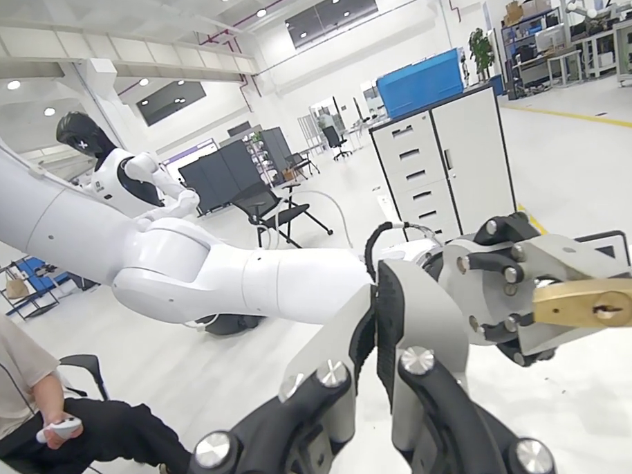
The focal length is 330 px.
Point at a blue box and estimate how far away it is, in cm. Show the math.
Position in the image: (428, 81)
Opposite edges: (383, 100), (459, 69)
Span in pixels = sqrt((459 - 383)**2 + (100 - 69)**2) = 82 px
Physical span ~ 39.8 cm
Distance from the camera = focal length * physical span / span in pixels = 330 * 39.8 / 82 = 160.2 cm
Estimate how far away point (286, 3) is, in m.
5.824
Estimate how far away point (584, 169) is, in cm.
281.9
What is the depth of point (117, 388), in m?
2.392
